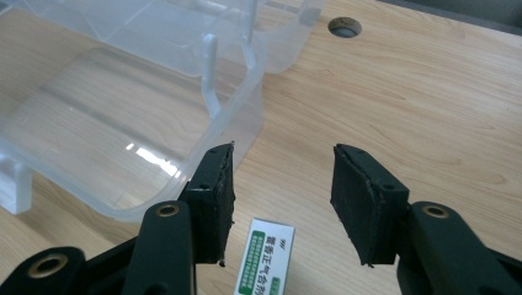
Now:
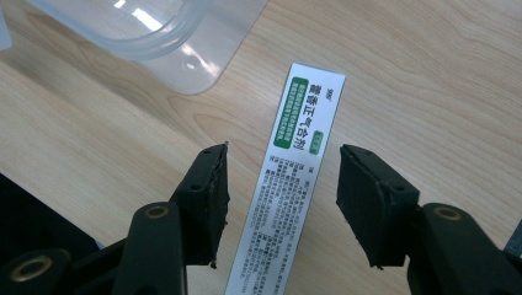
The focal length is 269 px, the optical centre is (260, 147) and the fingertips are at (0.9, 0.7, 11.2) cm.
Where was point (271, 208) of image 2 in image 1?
out of view
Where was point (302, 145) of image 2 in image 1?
[262, 292]
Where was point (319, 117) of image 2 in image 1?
[275, 264]
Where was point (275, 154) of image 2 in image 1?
out of view
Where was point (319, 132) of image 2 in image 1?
[276, 278]
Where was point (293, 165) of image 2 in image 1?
out of view
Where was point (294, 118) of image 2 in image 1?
[255, 267]
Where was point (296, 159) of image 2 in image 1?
out of view
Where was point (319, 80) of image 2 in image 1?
[274, 232]
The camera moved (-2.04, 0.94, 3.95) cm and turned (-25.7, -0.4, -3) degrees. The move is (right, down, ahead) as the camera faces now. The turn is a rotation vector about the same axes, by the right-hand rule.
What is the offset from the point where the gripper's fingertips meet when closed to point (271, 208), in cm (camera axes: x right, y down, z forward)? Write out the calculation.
Same point in image 1: out of view, so can't triangulate
Estimated depth ≈ 13.1 cm
Right of the camera = (x - centre x) × depth / focal length = (271 - 260) × 13.1 / 269 = 0.5 cm
Down from the camera = (y - centre y) × depth / focal length = (208 - 147) × 13.1 / 269 = 3.0 cm
Offset = (right, down, depth) - fingertips = (0.5, 3.0, 13.1) - (0.9, 0.7, 11.2) = (-0.4, 2.3, 1.9) cm
Between the fingers? no
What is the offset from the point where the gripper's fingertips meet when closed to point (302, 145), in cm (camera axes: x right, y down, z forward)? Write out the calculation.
Same point in image 1: (262, 292)
Lens distortion: small
Corrected for the turn = (262, 292) rotated by (25.7, 0.4, 3) degrees = (260, 159)
Shift in x = 260 - 302 = -42 px
Pixels from centre = 260 - 260 = 0 px
Depth = (focal length × move right - pixels from centre × move ahead) / shift = (269 × (-2.04) - 0 × 3.95) / (-42) = (-548.76 - 0) / (-42) = -548.76 / (-42) = 13.1 cm
Right of the camera = (x - centre x) × depth / focal length = (302 - 260) × 13.1 / 269 = 2.0 cm
Down from the camera = (y - centre y) × depth / focal length = (145 - 147) × 13.1 / 269 = -0.1 cm
Offset = (right, down, depth) - fingertips = (2.0, -0.1, 13.1) - (0.9, 0.7, 11.2) = (1.1, -0.8, 1.9) cm
Between the fingers? no
